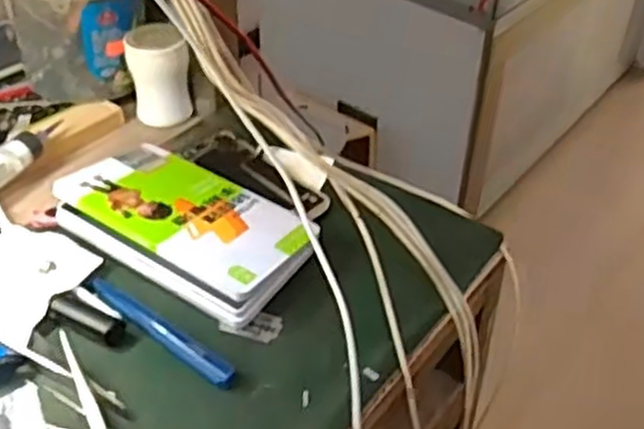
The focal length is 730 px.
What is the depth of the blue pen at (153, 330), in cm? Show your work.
Edges: (86, 282), (234, 382)
Physical span across the line of sight ~ 11.6 cm
Span in the image = sqrt((234 - 86)**2 + (382 - 282)**2) = 179 px
Depth = focal length * physical span / span in the image = 730 * 11.6 / 179 = 47.3 cm
